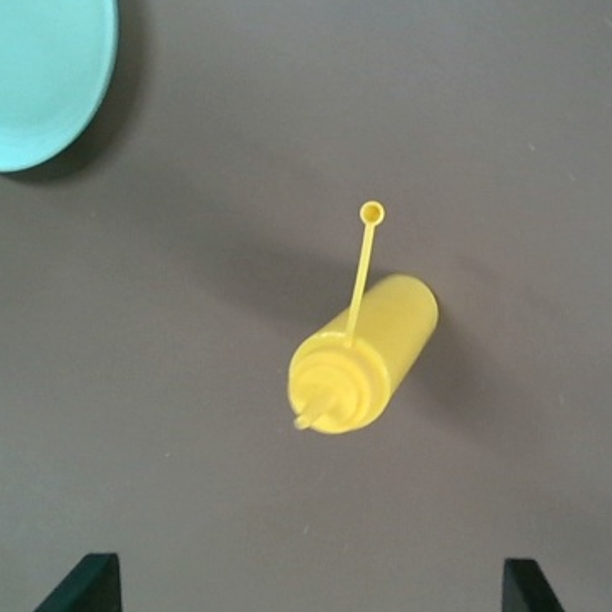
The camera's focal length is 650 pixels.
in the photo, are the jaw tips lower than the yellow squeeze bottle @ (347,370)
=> yes
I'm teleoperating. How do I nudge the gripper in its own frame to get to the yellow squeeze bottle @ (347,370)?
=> right 0.006 m, up 0.032 m, forward 0.116 m
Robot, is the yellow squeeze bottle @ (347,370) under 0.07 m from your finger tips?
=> no
